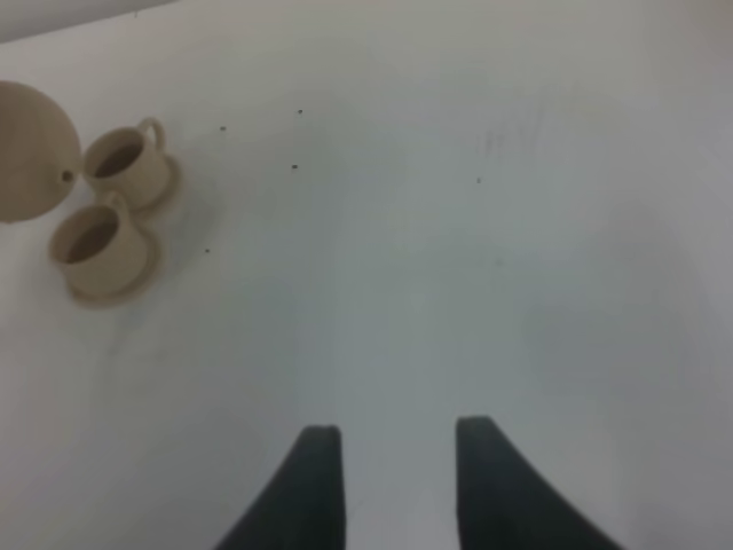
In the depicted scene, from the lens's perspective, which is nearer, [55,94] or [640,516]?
[640,516]

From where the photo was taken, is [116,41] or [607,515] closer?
[607,515]

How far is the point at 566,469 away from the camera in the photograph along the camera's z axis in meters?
0.354

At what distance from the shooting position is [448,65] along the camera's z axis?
0.576 meters

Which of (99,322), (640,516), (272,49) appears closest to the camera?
(640,516)

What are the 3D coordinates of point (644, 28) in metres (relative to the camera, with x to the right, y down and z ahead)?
(0.223, -0.200, 0.555)

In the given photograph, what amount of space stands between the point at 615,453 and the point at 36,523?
0.330m

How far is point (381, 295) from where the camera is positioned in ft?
1.477

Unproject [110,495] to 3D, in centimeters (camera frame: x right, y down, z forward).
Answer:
(-14.8, 12.6, 40.6)

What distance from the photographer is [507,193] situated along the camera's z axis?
47.8 cm

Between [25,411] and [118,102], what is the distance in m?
0.311

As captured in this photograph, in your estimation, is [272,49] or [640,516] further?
[272,49]

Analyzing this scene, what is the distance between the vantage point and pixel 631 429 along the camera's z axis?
359 mm

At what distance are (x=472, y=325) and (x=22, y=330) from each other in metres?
0.330

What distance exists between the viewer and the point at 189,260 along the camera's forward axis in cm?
50.7

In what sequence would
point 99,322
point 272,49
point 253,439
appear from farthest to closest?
point 272,49 > point 99,322 > point 253,439

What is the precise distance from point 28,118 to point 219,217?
14.4 centimetres

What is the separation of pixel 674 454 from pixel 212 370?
0.890 feet

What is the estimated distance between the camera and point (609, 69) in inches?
20.99

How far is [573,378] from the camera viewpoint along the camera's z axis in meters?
0.384

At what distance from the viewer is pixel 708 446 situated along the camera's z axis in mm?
345

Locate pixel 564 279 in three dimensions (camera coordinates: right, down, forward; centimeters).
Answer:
(12.3, 0.0, 42.5)

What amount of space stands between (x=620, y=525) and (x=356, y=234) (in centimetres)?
25.1
